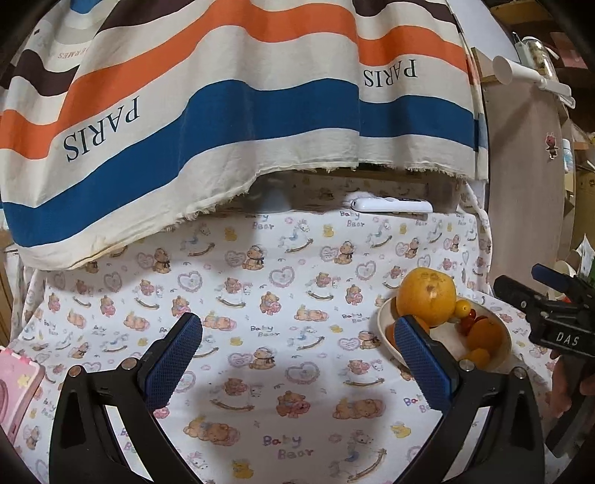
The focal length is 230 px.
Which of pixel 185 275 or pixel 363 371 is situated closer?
pixel 363 371

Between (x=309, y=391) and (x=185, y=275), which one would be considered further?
(x=185, y=275)

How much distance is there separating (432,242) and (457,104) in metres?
0.254

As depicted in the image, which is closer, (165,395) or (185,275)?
(165,395)

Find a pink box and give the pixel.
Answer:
(15, 387)

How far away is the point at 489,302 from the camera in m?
0.343

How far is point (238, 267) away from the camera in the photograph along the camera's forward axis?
309 mm

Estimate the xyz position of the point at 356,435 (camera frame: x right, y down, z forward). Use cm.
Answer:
(5.0, 15.5, 13.7)

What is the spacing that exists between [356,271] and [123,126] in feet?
1.269

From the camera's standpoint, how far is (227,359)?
0.760 feet

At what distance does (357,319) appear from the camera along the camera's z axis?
31.1cm

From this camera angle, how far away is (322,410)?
16.8 centimetres

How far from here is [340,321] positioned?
0.311m

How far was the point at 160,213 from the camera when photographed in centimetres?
20.7

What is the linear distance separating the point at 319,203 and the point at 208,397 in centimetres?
33.8

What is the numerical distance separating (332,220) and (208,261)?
18.1 centimetres

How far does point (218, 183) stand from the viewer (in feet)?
0.577

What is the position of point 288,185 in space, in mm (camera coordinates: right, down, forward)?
(-11, -89, 317)

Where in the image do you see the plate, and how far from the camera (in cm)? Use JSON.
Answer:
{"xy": [383, 317], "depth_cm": 27.7}
